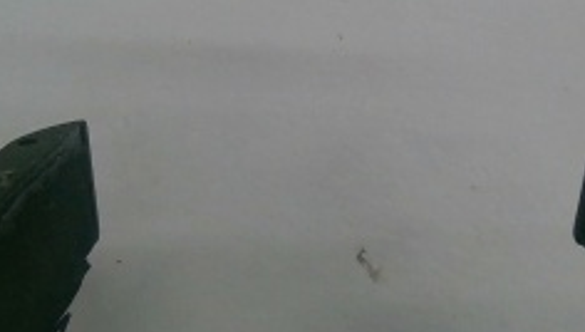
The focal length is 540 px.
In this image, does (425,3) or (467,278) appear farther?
(425,3)

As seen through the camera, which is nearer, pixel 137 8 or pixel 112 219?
pixel 112 219

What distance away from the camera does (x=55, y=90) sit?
0.137m

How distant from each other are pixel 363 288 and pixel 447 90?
0.066 metres

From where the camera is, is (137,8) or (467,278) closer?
(467,278)

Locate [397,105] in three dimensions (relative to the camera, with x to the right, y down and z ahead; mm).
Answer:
(29, -17, 151)

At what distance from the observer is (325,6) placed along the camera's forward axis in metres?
0.166

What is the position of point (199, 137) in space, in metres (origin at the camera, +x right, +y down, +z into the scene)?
(-0.024, -0.007, 0.136)

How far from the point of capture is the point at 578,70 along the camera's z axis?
0.170 m

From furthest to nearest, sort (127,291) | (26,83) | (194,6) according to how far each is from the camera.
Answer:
(194,6) → (26,83) → (127,291)

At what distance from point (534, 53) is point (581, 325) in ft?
0.280

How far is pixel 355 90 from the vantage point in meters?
0.151

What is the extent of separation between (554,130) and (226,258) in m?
0.101

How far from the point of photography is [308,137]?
0.463 ft

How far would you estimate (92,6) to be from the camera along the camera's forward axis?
0.153m

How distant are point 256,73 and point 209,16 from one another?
0.98 inches

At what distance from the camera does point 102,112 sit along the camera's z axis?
0.136 m

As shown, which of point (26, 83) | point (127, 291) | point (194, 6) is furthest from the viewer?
point (194, 6)

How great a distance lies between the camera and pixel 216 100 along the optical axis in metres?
0.143

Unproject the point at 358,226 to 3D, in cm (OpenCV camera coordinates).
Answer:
(1.6, 1.4, 13.1)

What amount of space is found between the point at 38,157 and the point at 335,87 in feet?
0.299

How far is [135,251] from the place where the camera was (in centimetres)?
12.0

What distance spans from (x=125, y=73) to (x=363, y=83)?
66 mm
